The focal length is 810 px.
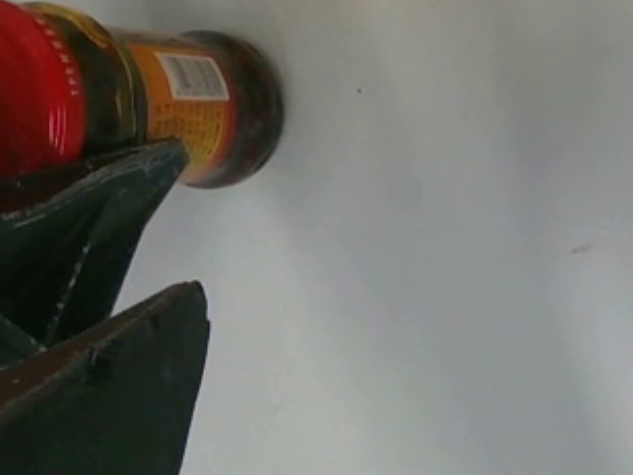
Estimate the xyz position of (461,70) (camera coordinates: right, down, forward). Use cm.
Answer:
(5.8, -6.6, 31.4)

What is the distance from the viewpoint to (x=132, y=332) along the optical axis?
124mm

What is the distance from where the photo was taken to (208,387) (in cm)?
39.1

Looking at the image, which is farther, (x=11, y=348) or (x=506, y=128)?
(x=506, y=128)

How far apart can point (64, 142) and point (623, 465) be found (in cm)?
23.6

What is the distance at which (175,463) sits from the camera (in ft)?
0.461

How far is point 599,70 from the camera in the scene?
0.290 metres

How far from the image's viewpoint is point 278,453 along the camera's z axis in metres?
0.379

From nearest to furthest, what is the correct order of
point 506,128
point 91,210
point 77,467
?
1. point 77,467
2. point 91,210
3. point 506,128

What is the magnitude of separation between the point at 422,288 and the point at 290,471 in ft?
0.362

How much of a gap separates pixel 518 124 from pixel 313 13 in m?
0.100

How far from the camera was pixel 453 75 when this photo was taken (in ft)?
1.037

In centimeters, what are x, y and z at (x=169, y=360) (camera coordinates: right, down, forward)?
(-2.3, 2.0, 13.7)

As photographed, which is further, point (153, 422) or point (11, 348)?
point (11, 348)

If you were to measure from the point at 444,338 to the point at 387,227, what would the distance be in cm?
5.2

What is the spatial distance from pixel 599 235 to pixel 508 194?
1.54 inches

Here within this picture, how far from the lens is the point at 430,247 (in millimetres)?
331

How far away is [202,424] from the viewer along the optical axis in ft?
1.298

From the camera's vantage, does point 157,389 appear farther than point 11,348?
No

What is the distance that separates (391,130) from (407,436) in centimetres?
13.2

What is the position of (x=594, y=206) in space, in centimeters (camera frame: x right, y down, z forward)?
(10.7, -1.2, 29.8)

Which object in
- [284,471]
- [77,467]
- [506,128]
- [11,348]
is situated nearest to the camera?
[77,467]

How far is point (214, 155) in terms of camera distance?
0.303 meters
